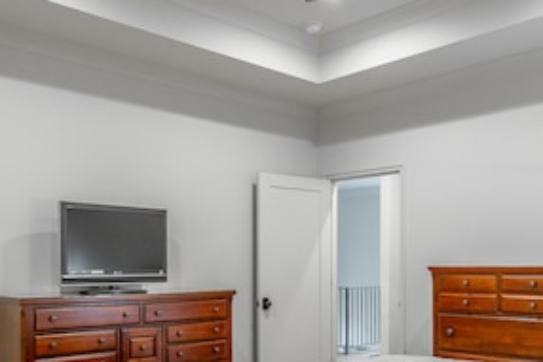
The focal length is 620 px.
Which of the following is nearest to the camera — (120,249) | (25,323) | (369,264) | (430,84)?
(25,323)

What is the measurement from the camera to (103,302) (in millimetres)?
3733

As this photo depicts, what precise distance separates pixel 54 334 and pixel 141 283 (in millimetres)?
889

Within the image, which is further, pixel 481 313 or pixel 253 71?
pixel 253 71

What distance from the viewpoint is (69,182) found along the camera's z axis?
14.1 feet

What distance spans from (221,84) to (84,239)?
1832 mm

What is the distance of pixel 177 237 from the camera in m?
4.82

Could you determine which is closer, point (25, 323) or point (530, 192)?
point (25, 323)

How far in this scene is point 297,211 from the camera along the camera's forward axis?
17.9 feet

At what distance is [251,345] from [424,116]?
2395 mm

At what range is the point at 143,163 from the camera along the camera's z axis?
185 inches

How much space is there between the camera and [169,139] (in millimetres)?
4877

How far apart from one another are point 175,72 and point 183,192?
0.92 meters

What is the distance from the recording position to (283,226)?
5.34 meters

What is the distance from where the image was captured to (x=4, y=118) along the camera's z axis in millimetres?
4063

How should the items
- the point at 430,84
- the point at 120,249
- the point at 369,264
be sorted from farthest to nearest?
1. the point at 369,264
2. the point at 430,84
3. the point at 120,249

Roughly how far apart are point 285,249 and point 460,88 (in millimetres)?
1956

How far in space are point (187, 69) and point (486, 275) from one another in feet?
8.84

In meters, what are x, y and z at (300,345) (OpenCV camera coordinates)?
(0.27, 1.46, 5.32)

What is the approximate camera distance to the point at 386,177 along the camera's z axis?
5.40 m

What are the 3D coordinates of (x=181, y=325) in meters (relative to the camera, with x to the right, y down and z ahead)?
(-0.60, 0.97, 4.10)

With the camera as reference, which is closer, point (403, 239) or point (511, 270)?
point (511, 270)

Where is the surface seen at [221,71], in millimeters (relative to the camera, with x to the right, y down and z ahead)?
(-372, -827, 4877)
